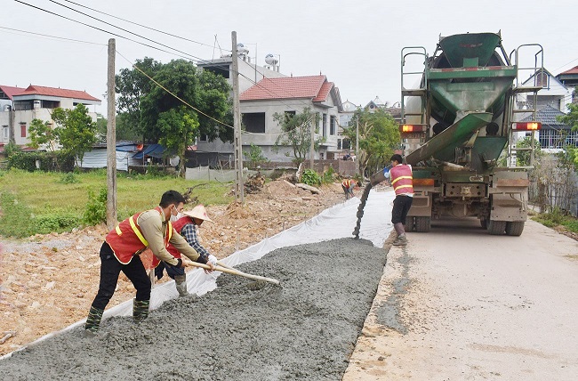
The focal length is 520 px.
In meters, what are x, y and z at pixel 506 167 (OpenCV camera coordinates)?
(4.01, -0.42, 9.66)

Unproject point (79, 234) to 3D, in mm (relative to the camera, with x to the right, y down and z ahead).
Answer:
(-3850, 809, 9625)

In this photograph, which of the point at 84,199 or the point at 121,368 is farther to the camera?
the point at 84,199

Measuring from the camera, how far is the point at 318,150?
32.4 m

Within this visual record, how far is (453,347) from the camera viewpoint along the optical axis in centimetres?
413

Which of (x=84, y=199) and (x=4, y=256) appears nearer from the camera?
(x=4, y=256)

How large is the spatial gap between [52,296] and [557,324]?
5.25 m

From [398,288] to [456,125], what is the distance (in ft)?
12.5

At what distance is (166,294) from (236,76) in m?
8.82

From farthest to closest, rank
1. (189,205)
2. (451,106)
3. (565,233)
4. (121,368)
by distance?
1. (189,205)
2. (565,233)
3. (451,106)
4. (121,368)

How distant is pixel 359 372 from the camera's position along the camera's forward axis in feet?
11.9

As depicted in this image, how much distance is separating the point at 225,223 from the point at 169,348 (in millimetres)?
8078

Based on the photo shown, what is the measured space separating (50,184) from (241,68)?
47.6 feet

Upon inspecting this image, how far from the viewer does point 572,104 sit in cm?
1280

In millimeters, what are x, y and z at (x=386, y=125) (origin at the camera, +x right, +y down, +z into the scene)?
(6690, -4491, 35969)

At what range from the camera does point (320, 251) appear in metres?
7.82

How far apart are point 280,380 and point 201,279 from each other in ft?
10.4

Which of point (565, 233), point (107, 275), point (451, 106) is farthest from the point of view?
point (565, 233)

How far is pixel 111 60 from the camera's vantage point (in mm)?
9844

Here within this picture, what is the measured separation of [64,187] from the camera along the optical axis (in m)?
21.7

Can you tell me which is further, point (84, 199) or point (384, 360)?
point (84, 199)

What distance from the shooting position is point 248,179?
20.4 meters

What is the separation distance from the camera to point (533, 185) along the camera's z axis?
17250 millimetres
